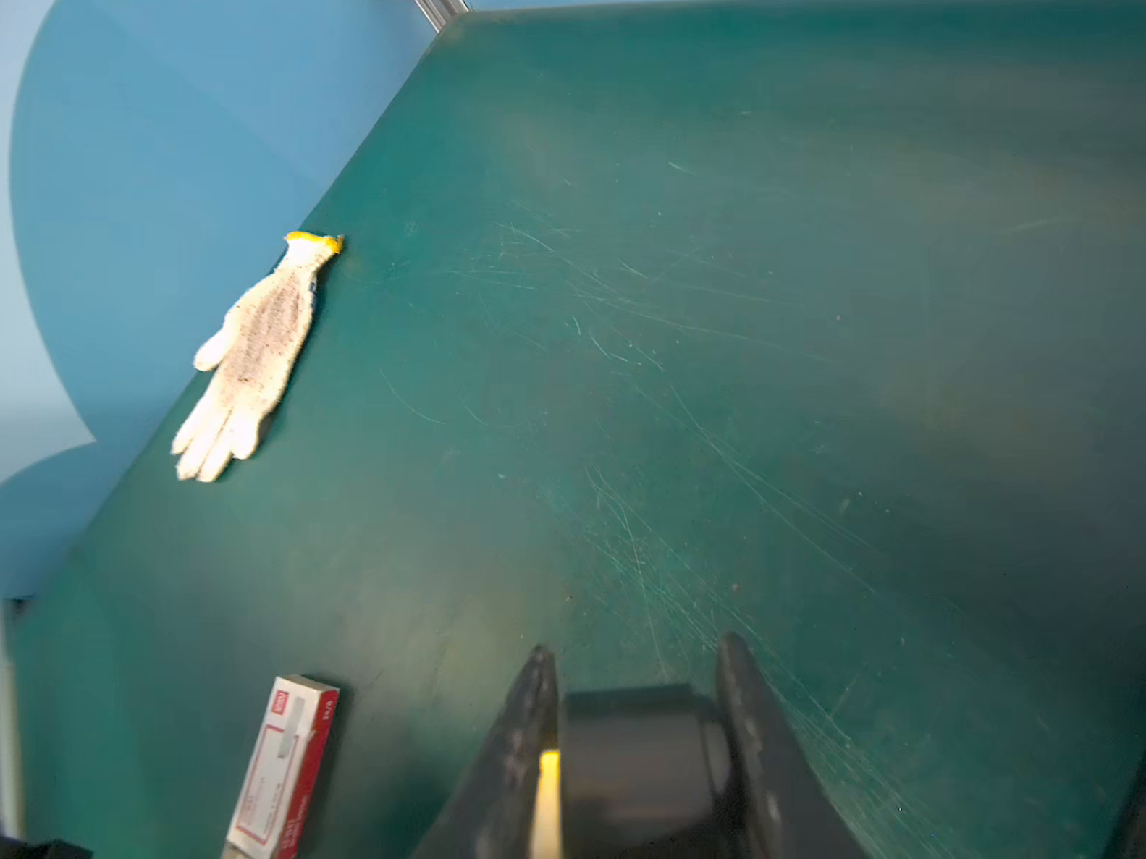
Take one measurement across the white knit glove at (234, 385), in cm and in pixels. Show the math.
Physical size: about 22.2 cm
Opposite edges: (197, 477), (296, 232)
Apparent size = sqrt((296 - 197)^2 + (477 - 232)^2) = 264 px
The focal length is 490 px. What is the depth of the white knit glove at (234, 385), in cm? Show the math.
Distance from the camera = focal length * physical size / apparent size = 490 * 22.2 / 264 = 41.2 cm
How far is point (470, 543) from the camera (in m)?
0.265
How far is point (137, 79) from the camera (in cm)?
41.8
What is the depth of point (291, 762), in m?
0.246
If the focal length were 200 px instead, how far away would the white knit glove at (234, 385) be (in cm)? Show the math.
Distance from the camera = focal length * physical size / apparent size = 200 * 22.2 / 264 = 16.8 cm
